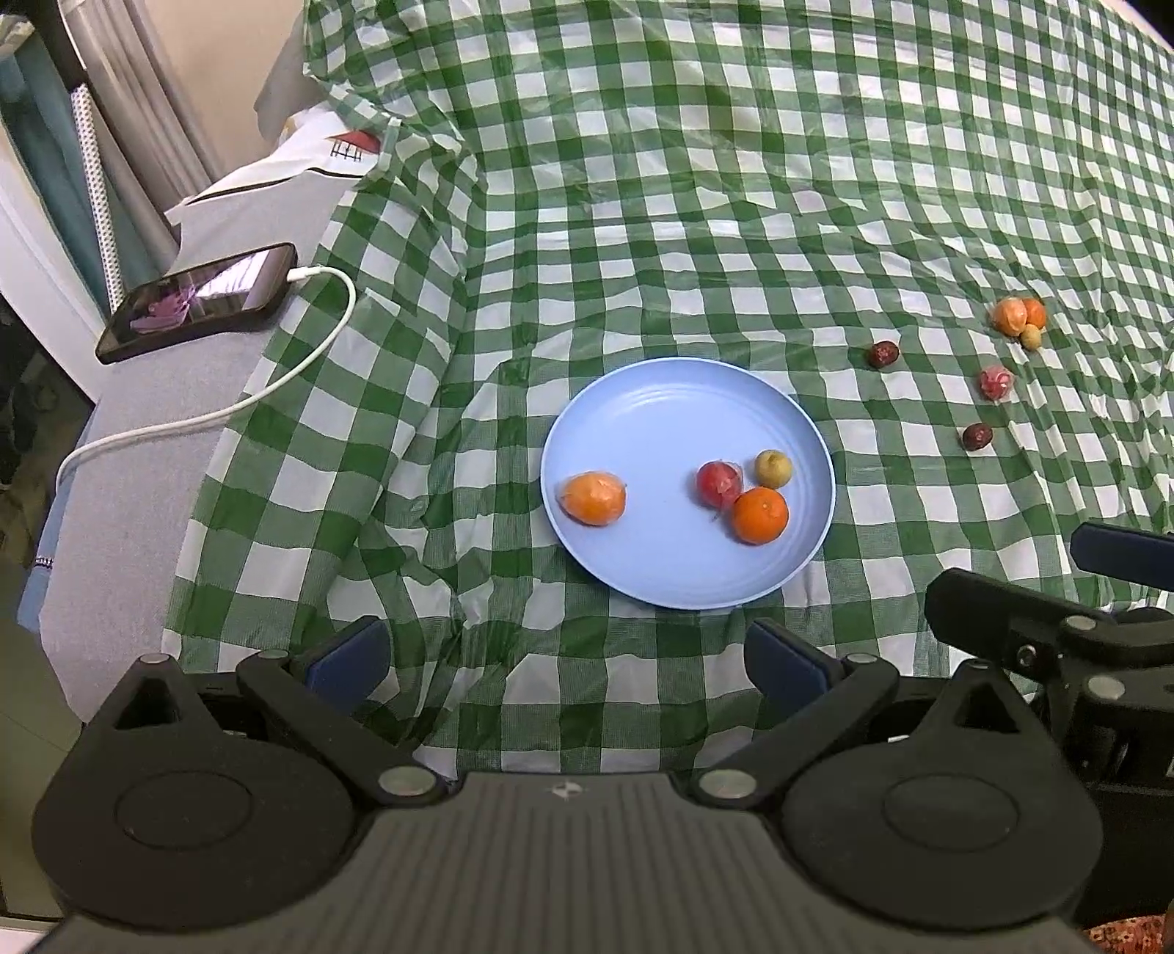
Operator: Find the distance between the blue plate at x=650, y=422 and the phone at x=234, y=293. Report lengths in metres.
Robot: 0.309 m
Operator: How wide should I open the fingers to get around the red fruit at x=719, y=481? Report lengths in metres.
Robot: 0.030 m
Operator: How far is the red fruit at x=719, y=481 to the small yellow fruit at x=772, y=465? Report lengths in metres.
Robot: 0.043 m
